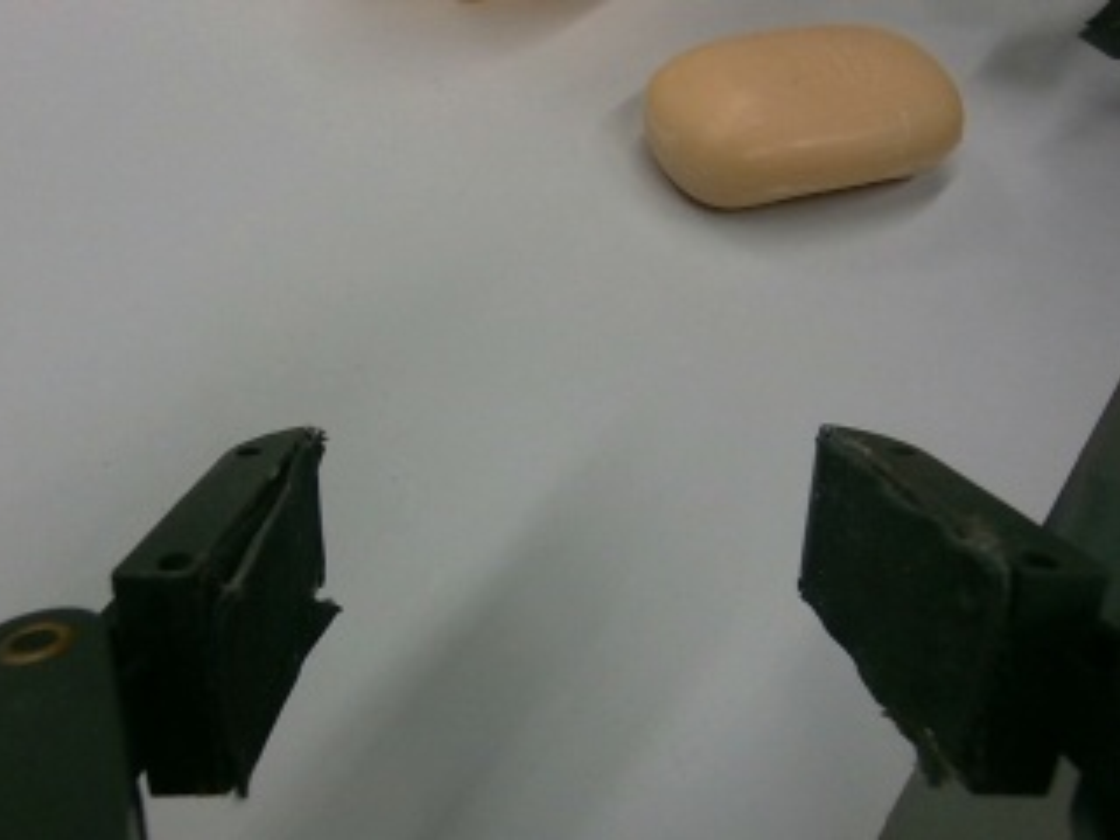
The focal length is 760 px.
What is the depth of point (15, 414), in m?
0.17
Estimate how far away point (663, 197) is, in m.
0.23
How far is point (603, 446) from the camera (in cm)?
17.6
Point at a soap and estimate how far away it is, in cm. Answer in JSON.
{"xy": [803, 110], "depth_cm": 21.3}
